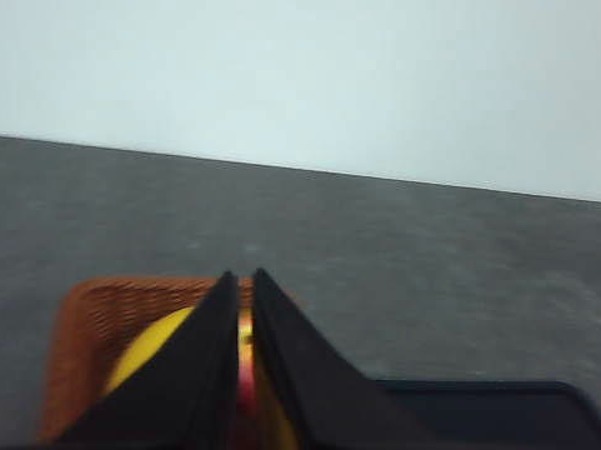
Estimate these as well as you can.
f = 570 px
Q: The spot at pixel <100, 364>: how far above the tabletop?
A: 0.015 meters
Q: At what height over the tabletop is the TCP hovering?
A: 0.311 meters
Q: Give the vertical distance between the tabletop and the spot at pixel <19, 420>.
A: 0.000 meters
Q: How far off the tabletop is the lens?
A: 0.394 meters
